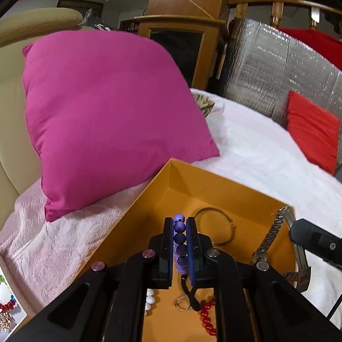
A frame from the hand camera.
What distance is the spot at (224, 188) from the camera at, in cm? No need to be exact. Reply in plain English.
The spot at (224, 188) sits 22 cm from the camera.
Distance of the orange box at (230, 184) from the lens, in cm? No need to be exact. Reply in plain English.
The distance from the camera to the orange box at (230, 184) is 21 cm.
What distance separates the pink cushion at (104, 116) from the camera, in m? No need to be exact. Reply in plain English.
From where the picture was taken, the pink cushion at (104, 116) is about 0.19 m away.
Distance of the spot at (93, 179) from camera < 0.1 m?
No
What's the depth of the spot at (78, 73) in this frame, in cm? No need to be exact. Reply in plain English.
Seen from the camera, the spot at (78, 73) lies at a depth of 17 cm.
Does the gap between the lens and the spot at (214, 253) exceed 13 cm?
No
